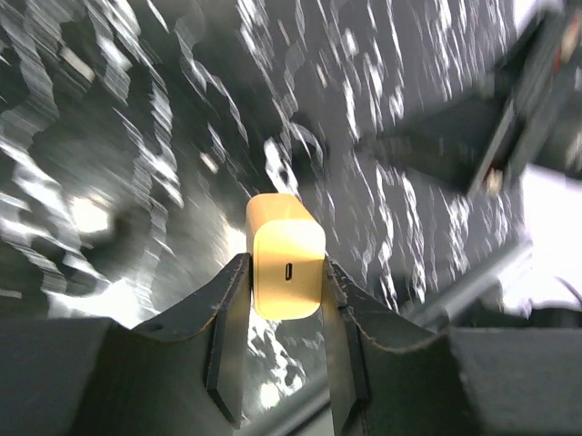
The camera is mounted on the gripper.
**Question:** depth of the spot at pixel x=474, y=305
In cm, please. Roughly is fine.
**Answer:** Estimated at 51 cm.

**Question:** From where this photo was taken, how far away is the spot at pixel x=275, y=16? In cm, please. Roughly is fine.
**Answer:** 27 cm from the camera.

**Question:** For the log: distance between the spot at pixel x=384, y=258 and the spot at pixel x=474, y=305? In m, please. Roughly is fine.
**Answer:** About 0.23 m, straight-line.

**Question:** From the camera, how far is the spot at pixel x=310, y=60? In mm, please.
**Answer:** 299 mm from the camera.

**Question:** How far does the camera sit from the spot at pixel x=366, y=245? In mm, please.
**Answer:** 357 mm.

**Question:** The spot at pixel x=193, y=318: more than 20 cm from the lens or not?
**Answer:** nope

